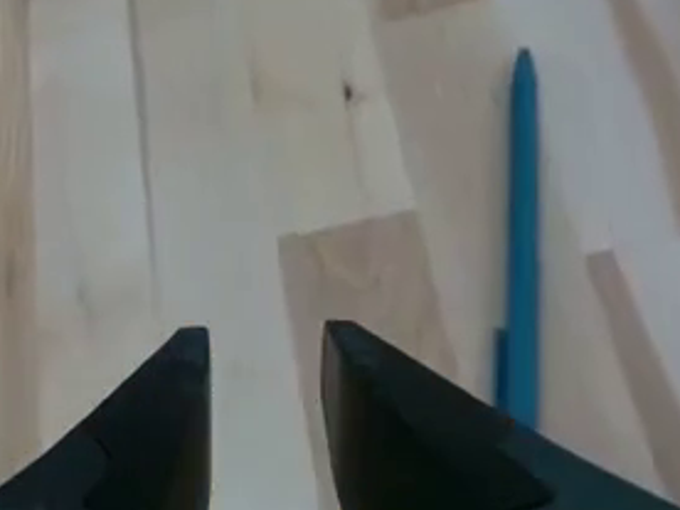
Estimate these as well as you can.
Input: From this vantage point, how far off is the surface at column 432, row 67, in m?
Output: 0.289 m.
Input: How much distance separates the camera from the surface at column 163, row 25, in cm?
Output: 30.9 cm.
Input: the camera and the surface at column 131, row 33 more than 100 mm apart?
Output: Yep.
